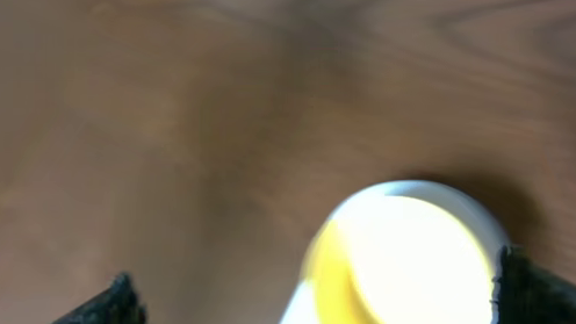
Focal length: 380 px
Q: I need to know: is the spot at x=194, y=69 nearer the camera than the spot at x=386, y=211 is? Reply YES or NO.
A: NO.
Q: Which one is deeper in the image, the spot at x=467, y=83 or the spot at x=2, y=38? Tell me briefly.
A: The spot at x=2, y=38 is deeper.
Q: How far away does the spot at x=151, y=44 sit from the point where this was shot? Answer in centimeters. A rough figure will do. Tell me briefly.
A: That's 66 cm.
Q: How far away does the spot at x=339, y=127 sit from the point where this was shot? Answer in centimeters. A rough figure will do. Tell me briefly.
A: About 39 cm from the camera.
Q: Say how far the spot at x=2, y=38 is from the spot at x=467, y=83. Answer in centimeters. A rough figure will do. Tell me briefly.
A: Just about 79 cm.
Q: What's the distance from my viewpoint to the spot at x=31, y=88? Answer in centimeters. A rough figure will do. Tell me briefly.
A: That's 76 cm.
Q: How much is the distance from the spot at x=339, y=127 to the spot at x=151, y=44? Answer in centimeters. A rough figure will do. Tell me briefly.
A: approx 42 cm
